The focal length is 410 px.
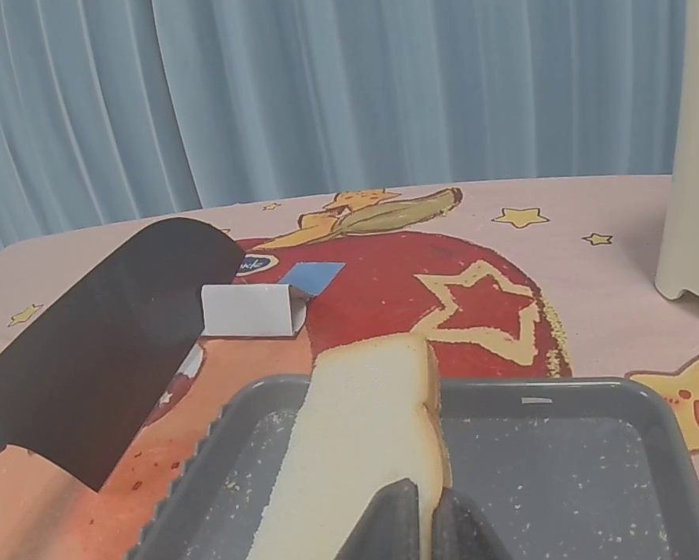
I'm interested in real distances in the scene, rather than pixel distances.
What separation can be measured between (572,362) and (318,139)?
888mm

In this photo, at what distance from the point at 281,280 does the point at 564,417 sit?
194mm

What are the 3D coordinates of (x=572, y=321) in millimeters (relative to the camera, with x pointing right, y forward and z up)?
(102, 170, -19)

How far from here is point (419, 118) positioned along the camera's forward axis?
2.729 ft

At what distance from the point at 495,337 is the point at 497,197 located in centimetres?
19.8

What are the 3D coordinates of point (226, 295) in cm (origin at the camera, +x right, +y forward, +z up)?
(-6.6, 21.8, -0.8)

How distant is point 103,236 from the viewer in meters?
0.509

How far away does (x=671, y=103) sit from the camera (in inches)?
26.21

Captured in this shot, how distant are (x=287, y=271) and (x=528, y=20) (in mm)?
734

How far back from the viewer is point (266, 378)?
0.163 meters

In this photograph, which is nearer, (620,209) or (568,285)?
(568,285)

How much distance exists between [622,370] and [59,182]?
1629mm

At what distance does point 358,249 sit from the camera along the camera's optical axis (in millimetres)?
291

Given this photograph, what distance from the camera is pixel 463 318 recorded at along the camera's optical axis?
0.192 meters

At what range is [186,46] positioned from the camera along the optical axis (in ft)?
2.889

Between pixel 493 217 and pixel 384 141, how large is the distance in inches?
25.37

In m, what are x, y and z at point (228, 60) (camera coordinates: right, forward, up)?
(-0.300, 0.900, 0.511)

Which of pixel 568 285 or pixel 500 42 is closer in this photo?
pixel 568 285

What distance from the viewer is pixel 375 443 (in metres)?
0.096

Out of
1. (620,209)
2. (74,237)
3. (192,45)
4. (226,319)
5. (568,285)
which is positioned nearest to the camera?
(568,285)

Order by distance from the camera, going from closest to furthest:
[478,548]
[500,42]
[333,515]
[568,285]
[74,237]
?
[478,548] < [333,515] < [568,285] < [74,237] < [500,42]

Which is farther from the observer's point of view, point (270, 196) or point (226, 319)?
point (270, 196)

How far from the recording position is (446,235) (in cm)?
28.2
